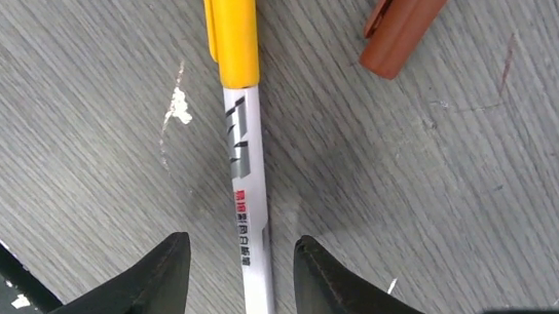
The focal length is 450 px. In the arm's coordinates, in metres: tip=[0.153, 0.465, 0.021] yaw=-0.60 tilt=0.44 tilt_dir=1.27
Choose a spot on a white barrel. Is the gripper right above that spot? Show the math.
White barrel: pixel (249, 203)
Spot straight below the gripper: (238, 242)
Offset right in the image ≈ 0.004 m
Offset up in the image ≈ 0.016 m
Image right, in the arm's axes = (cos(yaw), sin(yaw)) = (cos(-0.60), sin(-0.60)) = (0.825, -0.565)
Image up, in the arm's axes = (-sin(yaw), cos(yaw)) = (0.565, 0.825)
Move = offset right × image right + offset up × image up = 0.004 × (0.825, -0.565) + 0.016 × (0.565, 0.825) = (0.012, 0.011) m
New position = tip + move = (0.153, 0.465) + (0.012, 0.011) = (0.165, 0.476) m
Distance to move = √(0.012² + 0.011²) = 0.016 m
Lined up (within 0.02 m)? 0.016 < 0.02, so yes
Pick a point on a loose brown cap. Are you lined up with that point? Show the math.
Loose brown cap: pixel (419, 2)
Spot straight below the gripper: (238, 242)
Offset right in the image ≈ 0.045 m
Offset up in the image ≈ 0.076 m
Image right, in the arm's axes = (cos(yaw), sin(yaw)) = (cos(-0.60), sin(-0.60)) = (0.825, -0.565)
Image up, in the arm's axes = (-sin(yaw), cos(yaw)) = (0.565, 0.825)
Move = offset right × image right + offset up × image up = 0.045 × (0.825, -0.565) + 0.076 × (0.565, 0.825) = (0.080, 0.037) m
New position = tip + move = (0.153, 0.465) + (0.080, 0.037) = (0.233, 0.502) m
Distance to move = √(0.080² + 0.037²) = 0.088 m
Lined up (within 0.02 m)? 0.088 ≥ 0.02, so no
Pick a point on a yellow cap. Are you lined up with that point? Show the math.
Yellow cap: pixel (230, 8)
Spot straight below the gripper: (238, 242)
Offset right in the image ≈ -0.001 m
Offset up in the image ≈ 0.073 m
Image right, in the arm's axes = (cos(yaw), sin(yaw)) = (cos(-0.60), sin(-0.60)) = (0.825, -0.565)
Image up, in the arm's axes = (-sin(yaw), cos(yaw)) = (0.565, 0.825)
Move = offset right × image right + offset up × image up = -0.001 × (0.825, -0.565) + 0.073 × (0.565, 0.825) = (0.040, 0.061) m
New position = tip + move = (0.153, 0.465) + (0.040, 0.061) = (0.193, 0.526) m
Distance to move = √(0.040² + 0.061²) = 0.073 m
Lined up (within 0.02 m)? 0.073 ≥ 0.02, so no
